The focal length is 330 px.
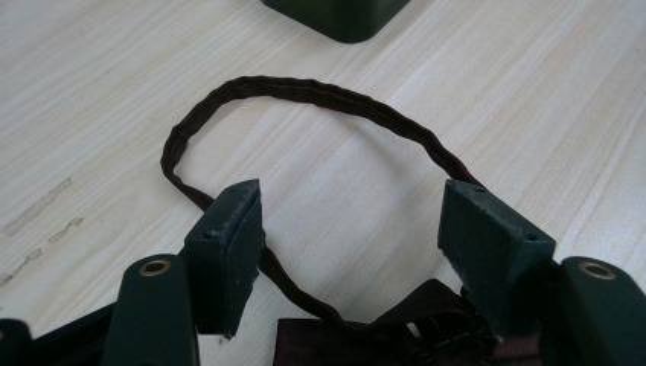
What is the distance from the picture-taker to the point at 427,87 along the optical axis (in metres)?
0.183

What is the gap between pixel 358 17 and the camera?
18.7 cm

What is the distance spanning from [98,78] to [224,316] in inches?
8.27

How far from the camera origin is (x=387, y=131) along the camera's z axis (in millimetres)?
173

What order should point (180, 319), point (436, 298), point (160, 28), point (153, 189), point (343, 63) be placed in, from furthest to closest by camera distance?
point (160, 28)
point (343, 63)
point (153, 189)
point (436, 298)
point (180, 319)

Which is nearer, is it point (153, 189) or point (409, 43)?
point (153, 189)

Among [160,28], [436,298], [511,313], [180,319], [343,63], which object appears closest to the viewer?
[180,319]

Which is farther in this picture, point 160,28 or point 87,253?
point 160,28

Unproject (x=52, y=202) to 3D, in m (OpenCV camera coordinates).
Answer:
(-0.143, 0.010, 0.173)

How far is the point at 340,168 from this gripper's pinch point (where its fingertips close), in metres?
0.055

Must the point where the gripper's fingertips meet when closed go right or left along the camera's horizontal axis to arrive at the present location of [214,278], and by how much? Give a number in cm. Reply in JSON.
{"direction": "left", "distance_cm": 3.3}

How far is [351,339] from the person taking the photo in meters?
0.122

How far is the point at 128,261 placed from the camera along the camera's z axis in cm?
15.5

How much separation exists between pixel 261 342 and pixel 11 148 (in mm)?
188

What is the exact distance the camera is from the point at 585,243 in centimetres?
13.9

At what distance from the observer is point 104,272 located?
0.154 metres

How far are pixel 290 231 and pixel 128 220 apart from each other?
82 millimetres

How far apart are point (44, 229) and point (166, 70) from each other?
0.366ft

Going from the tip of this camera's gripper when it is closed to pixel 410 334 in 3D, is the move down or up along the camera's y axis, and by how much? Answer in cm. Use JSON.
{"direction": "down", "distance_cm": 4.3}

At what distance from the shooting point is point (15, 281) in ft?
0.510

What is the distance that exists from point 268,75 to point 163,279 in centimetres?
15.8

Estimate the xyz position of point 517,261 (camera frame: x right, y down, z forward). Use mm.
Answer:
(42, 17, 71)

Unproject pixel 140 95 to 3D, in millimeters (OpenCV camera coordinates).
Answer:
(-112, -54, 201)

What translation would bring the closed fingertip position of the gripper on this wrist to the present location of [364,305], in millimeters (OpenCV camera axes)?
(8, 44, 24)

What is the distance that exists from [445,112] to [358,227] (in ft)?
0.260

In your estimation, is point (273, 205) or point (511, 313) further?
point (273, 205)

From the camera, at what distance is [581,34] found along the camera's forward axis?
7.45 inches
